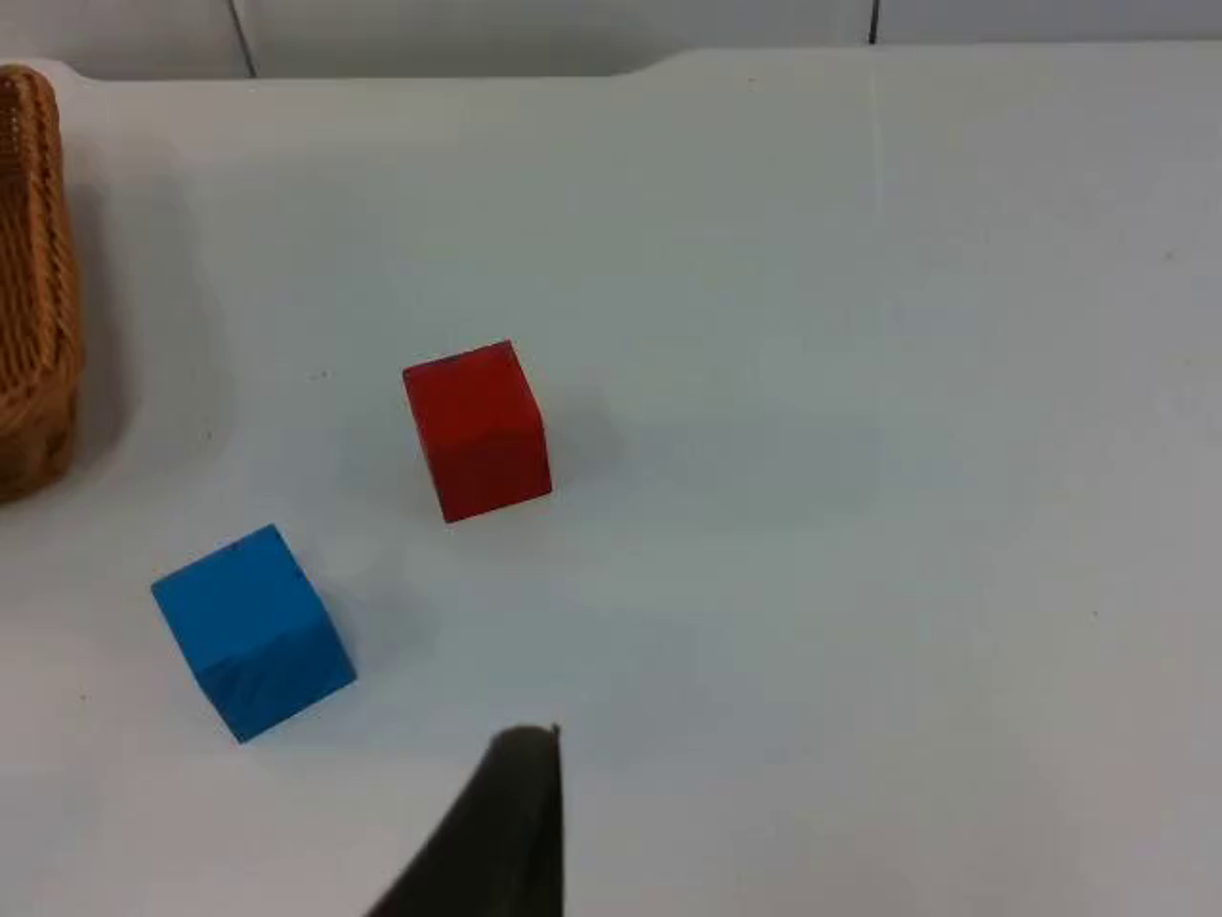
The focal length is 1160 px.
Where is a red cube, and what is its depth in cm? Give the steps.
Location: (478, 415)
Edge pixels: (459, 356), (503, 505)
Apparent size = √((503 - 459)² + (505 - 356)²) = 155 px
True size ≈ 6.6 cm
Distance = focal length × true size / apparent size = 1160 × 6.6 / 155 = 49.4 cm
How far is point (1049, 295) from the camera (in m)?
0.565
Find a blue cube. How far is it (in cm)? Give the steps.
Location: (243, 612)
Edge pixels: (210, 554), (297, 709)
Apparent size = √((297 - 210)² + (709 - 554)²) = 178 px
True size ≈ 6.6 cm
Distance = focal length × true size / apparent size = 1160 × 6.6 / 178 = 43.0 cm
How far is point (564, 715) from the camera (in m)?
0.438
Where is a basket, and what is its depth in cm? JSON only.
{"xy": [41, 300], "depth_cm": 51.0}
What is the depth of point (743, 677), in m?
0.443
